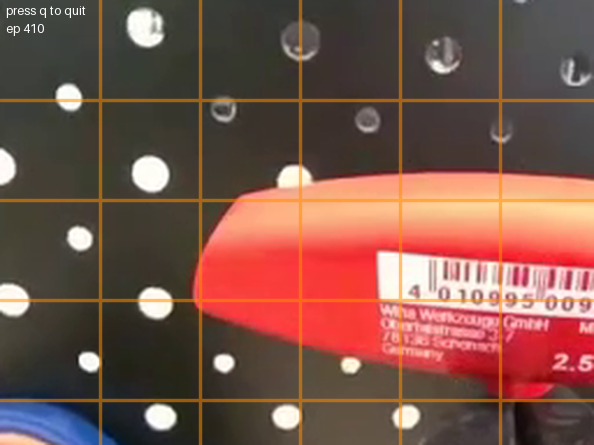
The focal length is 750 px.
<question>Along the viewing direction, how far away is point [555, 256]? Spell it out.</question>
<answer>Seventy-two millimetres.</answer>
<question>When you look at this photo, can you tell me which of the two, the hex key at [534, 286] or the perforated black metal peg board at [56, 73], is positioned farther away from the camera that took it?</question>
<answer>The perforated black metal peg board.</answer>
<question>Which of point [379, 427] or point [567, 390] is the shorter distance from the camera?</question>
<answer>Point [567, 390].</answer>
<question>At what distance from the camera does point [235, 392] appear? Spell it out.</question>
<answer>One hundred sixty-one millimetres.</answer>
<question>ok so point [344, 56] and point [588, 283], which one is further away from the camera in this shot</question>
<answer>Point [344, 56].</answer>
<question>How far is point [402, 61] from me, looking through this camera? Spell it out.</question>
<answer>One hundred forty-three millimetres.</answer>
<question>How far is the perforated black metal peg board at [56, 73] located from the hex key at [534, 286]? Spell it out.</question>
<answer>One hundred one millimetres.</answer>
